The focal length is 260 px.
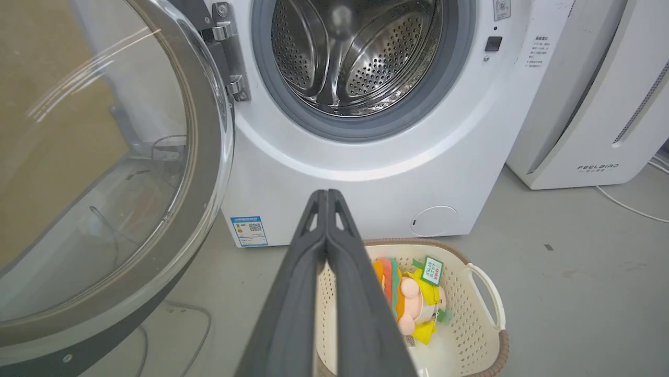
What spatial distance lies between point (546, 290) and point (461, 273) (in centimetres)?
28.8

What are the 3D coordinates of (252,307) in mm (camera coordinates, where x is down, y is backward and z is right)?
(284, -571, -178)

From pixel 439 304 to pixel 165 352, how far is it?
21.99 inches

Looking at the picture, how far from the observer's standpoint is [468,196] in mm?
578

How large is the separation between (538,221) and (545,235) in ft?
0.172

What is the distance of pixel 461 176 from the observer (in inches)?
21.18

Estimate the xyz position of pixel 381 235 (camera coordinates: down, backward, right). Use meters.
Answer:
(0.139, -0.651, 0.128)

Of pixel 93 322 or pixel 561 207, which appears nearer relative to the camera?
pixel 93 322

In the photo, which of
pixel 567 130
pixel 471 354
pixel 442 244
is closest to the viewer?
pixel 471 354

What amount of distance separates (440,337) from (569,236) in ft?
1.706

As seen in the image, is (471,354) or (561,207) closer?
(471,354)

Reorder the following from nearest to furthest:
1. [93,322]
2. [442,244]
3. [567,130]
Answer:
[93,322] → [442,244] → [567,130]

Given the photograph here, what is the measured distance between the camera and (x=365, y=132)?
0.488m

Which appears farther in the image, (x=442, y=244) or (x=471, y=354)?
(x=442, y=244)

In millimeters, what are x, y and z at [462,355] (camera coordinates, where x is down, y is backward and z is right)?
(302, -430, 228)

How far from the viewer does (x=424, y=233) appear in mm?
655

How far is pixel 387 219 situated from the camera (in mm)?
611

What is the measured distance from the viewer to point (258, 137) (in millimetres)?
478

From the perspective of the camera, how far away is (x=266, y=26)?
373 millimetres

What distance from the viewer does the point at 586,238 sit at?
672mm

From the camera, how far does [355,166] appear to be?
0.529 meters

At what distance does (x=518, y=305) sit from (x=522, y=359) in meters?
0.118

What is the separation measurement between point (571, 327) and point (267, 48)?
2.615ft
